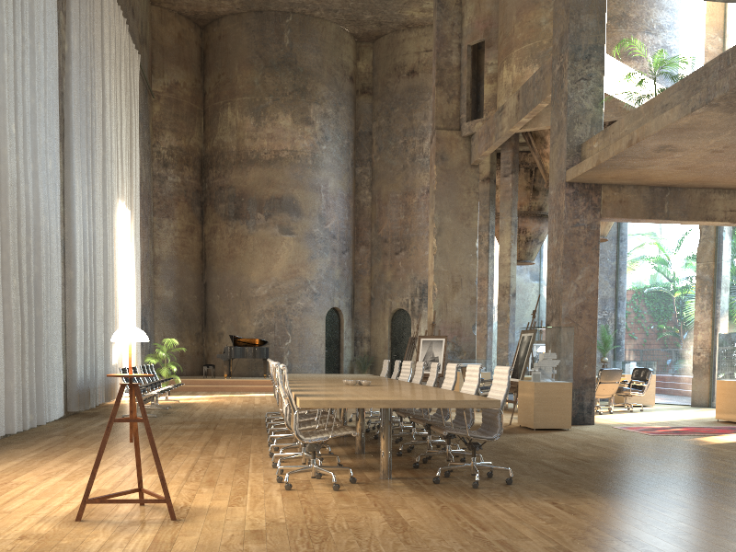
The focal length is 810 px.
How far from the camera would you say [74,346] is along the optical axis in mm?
13741

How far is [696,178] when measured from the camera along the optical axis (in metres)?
12.7

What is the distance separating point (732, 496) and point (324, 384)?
4.62 meters

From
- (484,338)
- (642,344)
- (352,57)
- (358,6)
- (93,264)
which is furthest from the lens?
(642,344)

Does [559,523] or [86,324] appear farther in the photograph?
[86,324]

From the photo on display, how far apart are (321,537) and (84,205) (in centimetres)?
1130

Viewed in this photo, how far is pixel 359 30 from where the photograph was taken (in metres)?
27.9

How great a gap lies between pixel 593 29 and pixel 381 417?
8.77 metres

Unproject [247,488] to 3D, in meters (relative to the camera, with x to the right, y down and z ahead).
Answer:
(-0.99, 1.74, 6.50)

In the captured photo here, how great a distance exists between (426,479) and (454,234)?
13.4m

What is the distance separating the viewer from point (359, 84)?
94.2 feet

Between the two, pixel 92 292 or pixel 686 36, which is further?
pixel 686 36

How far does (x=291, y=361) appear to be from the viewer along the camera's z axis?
25.6 metres

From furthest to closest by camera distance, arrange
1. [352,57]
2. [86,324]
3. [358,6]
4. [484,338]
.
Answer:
[352,57]
[358,6]
[484,338]
[86,324]

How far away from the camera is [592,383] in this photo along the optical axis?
1289 centimetres

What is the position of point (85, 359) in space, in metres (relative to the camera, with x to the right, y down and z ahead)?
(-4.98, 1.47, 14.31)

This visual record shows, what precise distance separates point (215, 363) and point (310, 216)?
563 cm

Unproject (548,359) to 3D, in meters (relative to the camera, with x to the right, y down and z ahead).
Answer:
(6.25, 2.86, 27.75)

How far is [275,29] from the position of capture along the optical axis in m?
26.5

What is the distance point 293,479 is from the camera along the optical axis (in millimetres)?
6955

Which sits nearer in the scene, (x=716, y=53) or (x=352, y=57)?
(x=716, y=53)

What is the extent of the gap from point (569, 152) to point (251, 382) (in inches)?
511

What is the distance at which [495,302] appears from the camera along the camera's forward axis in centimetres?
2709
